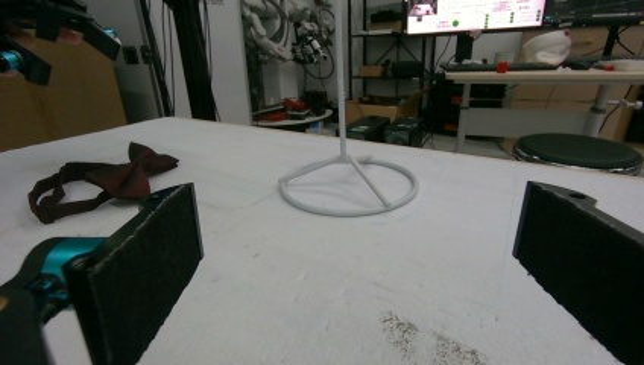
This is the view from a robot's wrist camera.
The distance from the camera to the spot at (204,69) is 146 cm.
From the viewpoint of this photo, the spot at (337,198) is 31 cm away.
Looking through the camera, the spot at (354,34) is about 318 cm away.
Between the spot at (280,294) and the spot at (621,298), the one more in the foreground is the spot at (621,298).
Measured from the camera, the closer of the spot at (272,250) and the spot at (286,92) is the spot at (272,250).
